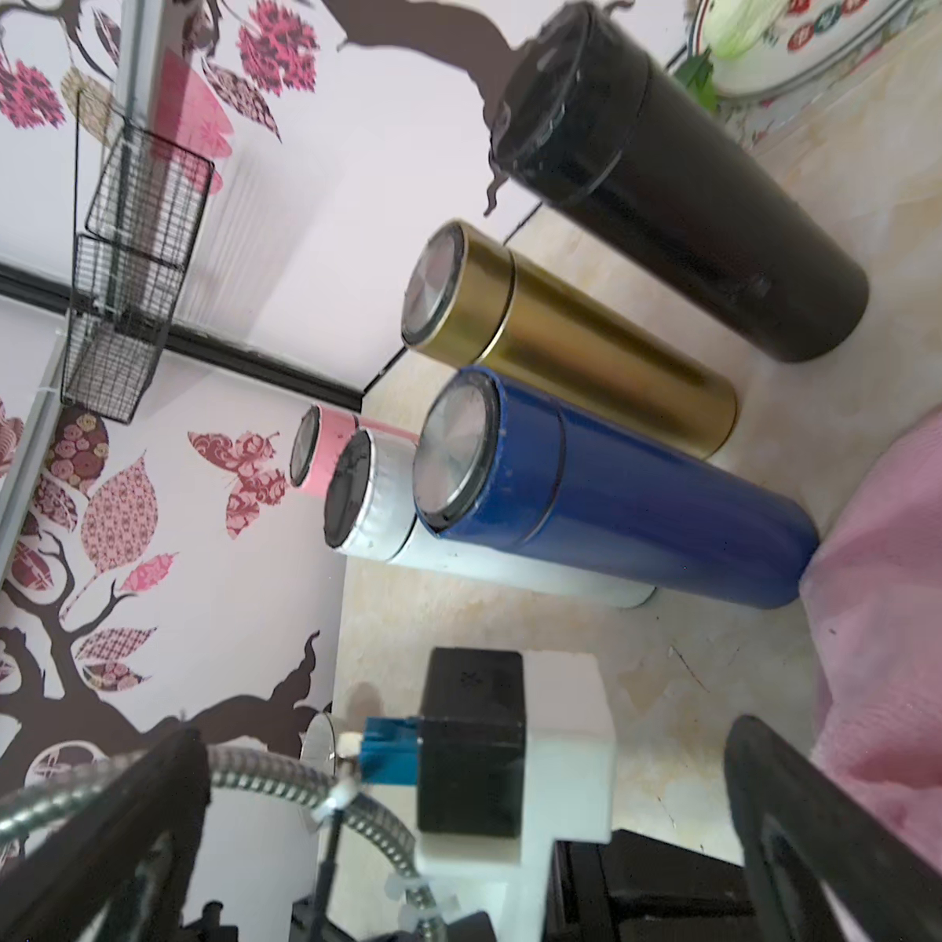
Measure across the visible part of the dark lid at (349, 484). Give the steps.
Physical size: about 5.9 cm
Edges: (329, 546), (366, 434)
Size in pixels = sqrt((366 - 329)^2 + (546 - 434)^2) = 118 px
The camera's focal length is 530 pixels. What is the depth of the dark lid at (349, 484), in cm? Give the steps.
Depth = focal length * physical size / size in pixels = 530 * 5.9 / 118 = 26.5 cm
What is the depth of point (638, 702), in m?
0.36
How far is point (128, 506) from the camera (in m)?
0.76
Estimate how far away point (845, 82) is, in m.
0.34
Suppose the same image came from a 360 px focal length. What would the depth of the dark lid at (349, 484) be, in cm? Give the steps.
Depth = focal length * physical size / size in pixels = 360 * 5.9 / 118 = 18.0 cm
